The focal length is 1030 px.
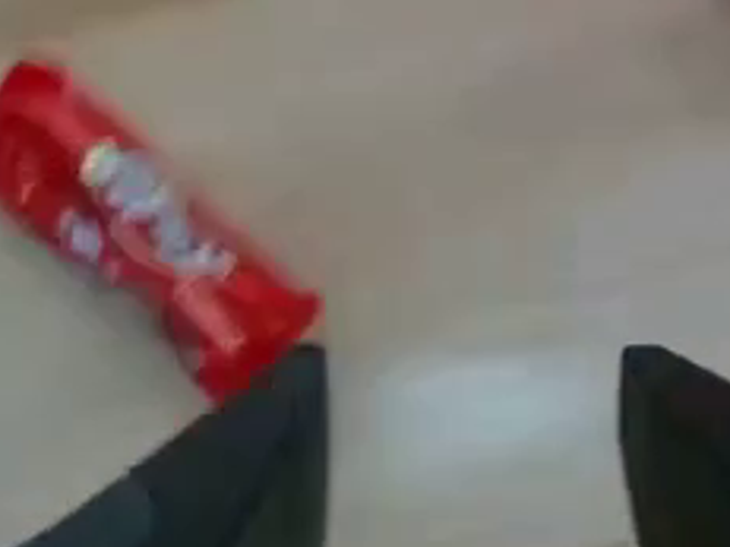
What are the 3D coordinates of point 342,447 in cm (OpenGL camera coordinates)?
(-0.5, -3.7, -22.6)

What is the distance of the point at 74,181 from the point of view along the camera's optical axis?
20.5 centimetres

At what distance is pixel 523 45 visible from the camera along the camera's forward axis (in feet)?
0.72

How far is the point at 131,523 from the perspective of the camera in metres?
0.07

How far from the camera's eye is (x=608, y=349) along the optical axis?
22.8cm

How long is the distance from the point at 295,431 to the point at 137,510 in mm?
17

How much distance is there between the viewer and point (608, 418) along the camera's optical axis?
0.23 metres

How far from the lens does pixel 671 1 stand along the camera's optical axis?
22.1cm

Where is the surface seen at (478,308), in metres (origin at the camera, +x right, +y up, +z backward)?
(0.025, -0.007, -0.225)

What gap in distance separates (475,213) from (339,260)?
0.03m

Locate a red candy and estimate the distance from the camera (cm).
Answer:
(127, 222), 20.5 cm

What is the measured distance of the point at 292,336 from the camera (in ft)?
0.70

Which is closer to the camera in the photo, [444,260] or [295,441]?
[295,441]

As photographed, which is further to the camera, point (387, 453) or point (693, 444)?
point (387, 453)

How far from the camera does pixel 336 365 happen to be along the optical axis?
8.81 inches

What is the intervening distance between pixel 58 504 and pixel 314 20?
0.12m

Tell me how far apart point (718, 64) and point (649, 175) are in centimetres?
2.9
